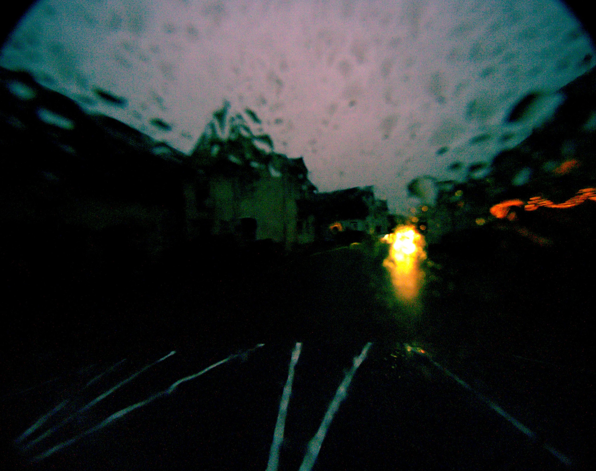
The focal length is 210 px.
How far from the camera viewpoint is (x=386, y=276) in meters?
8.56

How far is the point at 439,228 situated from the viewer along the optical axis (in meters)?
16.7

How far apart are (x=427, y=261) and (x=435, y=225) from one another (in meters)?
5.85

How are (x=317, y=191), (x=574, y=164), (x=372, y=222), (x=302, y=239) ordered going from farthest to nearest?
(x=372, y=222) > (x=317, y=191) > (x=302, y=239) > (x=574, y=164)

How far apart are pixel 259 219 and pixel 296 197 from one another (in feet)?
15.4

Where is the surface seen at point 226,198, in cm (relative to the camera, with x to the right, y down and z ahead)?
(-539, -290, 1562)

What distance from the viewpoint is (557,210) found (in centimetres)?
888

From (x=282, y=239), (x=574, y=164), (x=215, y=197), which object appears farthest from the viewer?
(x=215, y=197)

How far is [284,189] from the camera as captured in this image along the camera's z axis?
586 inches

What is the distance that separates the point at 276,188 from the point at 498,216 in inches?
458

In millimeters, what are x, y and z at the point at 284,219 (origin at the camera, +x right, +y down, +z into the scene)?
(-1053, -1258, 14672)

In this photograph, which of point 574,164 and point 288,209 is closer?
point 574,164

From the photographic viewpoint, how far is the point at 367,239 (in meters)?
36.1

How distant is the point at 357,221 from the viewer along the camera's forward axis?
37470 mm

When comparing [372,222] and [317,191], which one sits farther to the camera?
[372,222]

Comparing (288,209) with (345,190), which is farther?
(345,190)

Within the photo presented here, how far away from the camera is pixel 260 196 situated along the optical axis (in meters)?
14.9

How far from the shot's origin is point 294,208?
1718 cm

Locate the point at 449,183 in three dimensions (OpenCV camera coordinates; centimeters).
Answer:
(1295, -465, 1805)

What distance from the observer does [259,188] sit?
14.9 metres

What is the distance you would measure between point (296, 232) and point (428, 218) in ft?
35.6

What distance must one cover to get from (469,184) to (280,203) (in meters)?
15.7

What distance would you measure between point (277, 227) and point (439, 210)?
12811 mm
